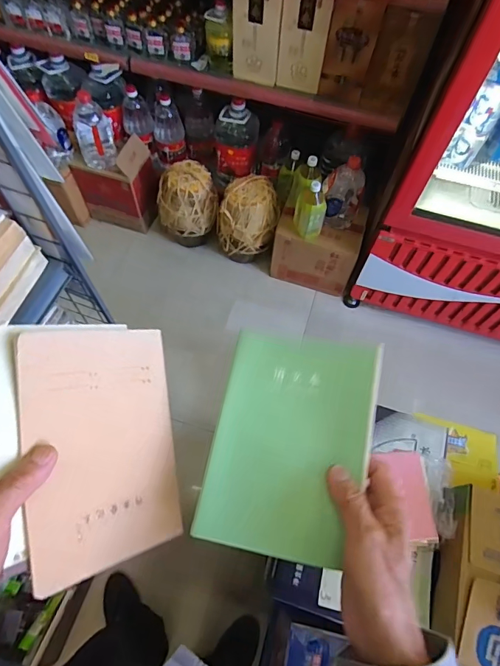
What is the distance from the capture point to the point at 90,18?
4.282ft

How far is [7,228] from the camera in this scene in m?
0.573

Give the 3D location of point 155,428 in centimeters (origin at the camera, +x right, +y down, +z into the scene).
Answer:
(-9.3, 9.4, 40.7)

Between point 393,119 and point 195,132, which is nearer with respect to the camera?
point 393,119

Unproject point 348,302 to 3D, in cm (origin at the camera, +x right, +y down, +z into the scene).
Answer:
(38.8, -12.1, 162.4)

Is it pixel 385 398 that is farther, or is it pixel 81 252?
pixel 385 398

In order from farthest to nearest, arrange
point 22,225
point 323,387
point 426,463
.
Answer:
point 426,463, point 22,225, point 323,387

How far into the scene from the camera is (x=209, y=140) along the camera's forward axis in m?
1.666

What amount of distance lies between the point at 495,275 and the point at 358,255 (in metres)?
0.431

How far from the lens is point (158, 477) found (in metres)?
0.400

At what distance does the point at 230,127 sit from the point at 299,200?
37.8 cm

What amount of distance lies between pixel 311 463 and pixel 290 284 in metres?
1.349

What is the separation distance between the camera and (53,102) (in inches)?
62.49

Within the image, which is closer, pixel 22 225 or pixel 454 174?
pixel 22 225

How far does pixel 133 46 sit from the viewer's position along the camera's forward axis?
1.333 metres

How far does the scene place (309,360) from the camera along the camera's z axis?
0.406m

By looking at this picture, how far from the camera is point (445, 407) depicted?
64.69 inches

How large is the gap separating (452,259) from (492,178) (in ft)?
0.814

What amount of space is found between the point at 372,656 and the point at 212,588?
3.369 feet

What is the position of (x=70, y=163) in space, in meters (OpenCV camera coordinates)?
(-0.670, -0.634, 1.537)

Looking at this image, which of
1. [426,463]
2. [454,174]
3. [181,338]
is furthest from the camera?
[181,338]

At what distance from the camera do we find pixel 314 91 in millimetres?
1301

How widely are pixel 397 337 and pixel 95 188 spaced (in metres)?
1.333
